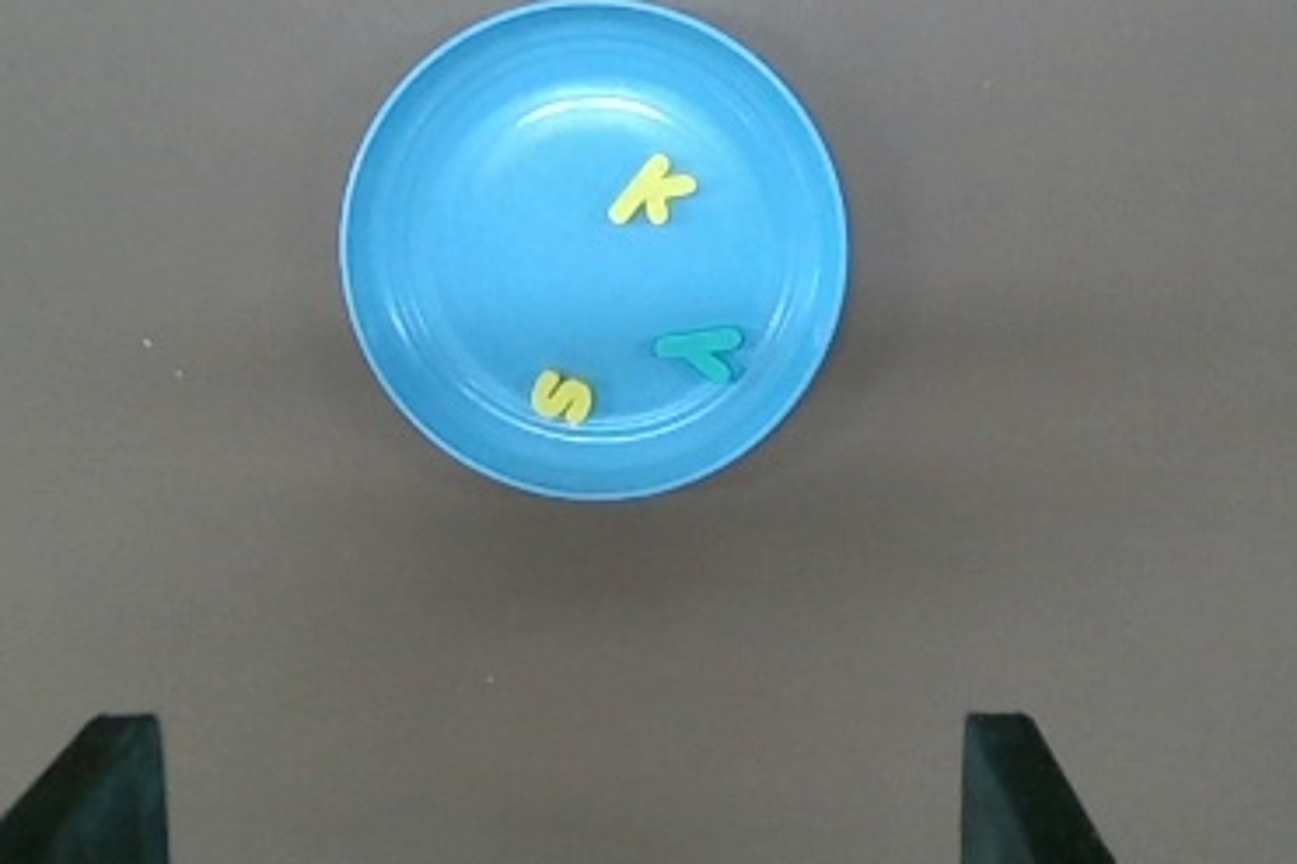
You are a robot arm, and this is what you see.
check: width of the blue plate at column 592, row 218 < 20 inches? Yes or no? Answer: Yes.
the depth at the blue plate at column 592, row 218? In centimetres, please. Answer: 54.4 centimetres.
